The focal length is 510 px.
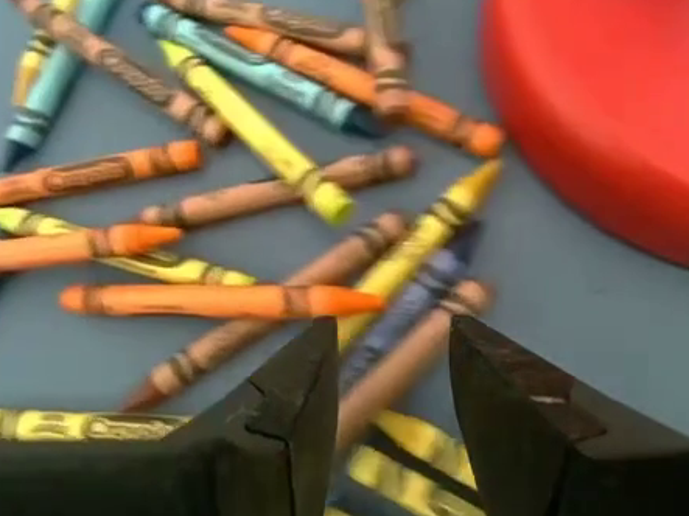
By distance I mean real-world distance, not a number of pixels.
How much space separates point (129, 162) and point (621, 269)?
0.141 m

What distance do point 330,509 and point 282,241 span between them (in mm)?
71

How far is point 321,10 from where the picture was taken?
0.162 meters

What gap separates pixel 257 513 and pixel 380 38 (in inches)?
5.09

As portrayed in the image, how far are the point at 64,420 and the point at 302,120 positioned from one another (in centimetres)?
10.7

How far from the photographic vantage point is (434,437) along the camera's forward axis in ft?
0.402

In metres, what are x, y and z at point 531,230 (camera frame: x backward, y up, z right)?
(-0.136, 0.007, 0.050)

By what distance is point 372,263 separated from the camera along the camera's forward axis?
0.450 ft

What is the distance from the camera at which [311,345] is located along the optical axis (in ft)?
0.285

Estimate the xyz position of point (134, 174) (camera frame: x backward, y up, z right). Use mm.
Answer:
(-152, 25, -63)

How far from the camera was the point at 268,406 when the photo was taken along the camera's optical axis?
66 millimetres

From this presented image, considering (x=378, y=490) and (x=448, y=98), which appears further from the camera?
(x=448, y=98)

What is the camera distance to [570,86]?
0.386ft

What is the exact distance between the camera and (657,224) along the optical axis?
0.120m

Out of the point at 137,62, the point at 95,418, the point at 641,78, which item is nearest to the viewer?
the point at 641,78

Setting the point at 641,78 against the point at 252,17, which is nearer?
the point at 641,78

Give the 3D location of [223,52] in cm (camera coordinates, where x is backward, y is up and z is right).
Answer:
(-15.6, 6.4, -3.7)

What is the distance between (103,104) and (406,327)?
12.1 cm

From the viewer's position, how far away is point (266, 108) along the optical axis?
15.6 centimetres

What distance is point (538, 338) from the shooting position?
0.422 feet

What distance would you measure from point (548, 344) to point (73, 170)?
0.473 feet

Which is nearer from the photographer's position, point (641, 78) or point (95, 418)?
point (641, 78)

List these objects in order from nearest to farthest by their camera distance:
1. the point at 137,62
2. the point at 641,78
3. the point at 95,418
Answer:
the point at 641,78, the point at 95,418, the point at 137,62
